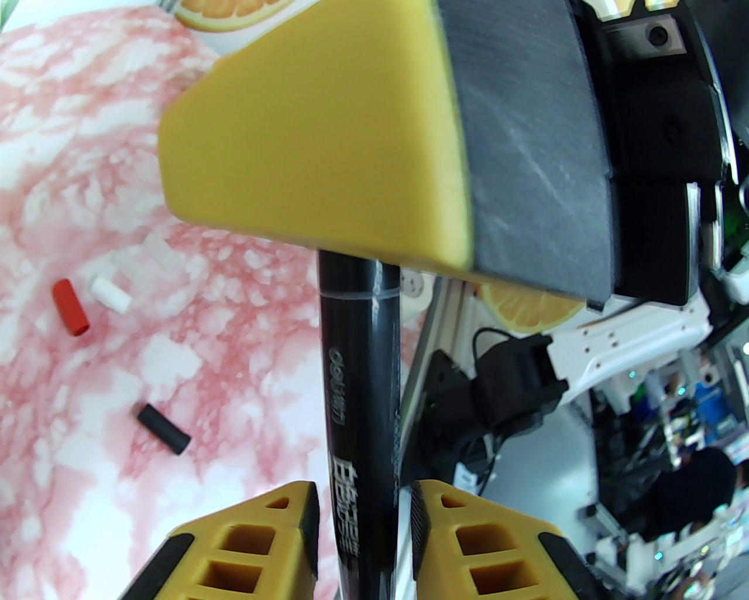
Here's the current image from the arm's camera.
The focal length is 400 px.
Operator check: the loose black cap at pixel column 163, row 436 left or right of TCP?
Left
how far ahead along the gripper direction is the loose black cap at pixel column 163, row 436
97 mm
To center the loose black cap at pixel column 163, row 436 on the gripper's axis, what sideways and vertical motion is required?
117 mm left, then 91 mm down
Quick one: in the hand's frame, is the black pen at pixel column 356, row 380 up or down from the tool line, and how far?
39 mm up
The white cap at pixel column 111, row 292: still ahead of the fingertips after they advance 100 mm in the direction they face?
Yep
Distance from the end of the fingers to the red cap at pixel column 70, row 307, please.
222 mm
